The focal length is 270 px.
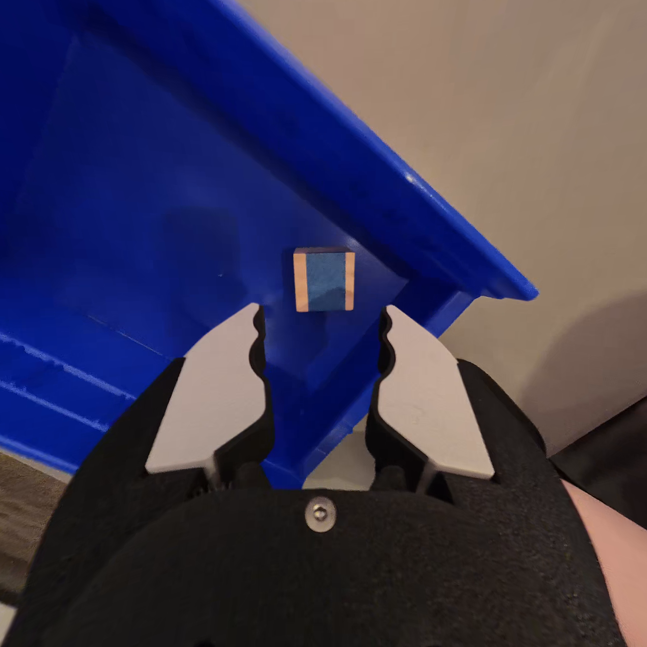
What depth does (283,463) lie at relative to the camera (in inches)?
8.80

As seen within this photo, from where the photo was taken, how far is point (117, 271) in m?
0.205

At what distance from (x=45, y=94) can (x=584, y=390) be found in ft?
1.578

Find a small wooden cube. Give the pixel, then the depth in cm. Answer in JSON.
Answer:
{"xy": [324, 280], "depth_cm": 17.6}

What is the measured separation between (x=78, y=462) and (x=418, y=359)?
0.183 m

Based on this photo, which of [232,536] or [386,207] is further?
[386,207]

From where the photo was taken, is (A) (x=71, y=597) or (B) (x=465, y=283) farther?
(B) (x=465, y=283)

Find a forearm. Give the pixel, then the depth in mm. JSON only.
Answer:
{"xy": [609, 546], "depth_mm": 199}

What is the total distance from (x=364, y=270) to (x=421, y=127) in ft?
0.331

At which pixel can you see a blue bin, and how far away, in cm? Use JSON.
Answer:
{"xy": [140, 210], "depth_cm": 19.1}

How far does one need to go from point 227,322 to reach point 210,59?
115 mm

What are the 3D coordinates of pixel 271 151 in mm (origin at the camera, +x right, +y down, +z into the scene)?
(-35, -115, 183)

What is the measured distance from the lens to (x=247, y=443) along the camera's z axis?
0.068 m

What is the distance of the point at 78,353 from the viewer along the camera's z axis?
0.187 metres

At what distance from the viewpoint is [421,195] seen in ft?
0.348

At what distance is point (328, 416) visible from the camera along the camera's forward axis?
0.220m

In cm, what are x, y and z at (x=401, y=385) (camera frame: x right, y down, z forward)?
(2.4, 1.9, 8.2)

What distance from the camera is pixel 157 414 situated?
71 millimetres

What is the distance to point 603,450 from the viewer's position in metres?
0.287

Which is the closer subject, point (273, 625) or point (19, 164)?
point (273, 625)
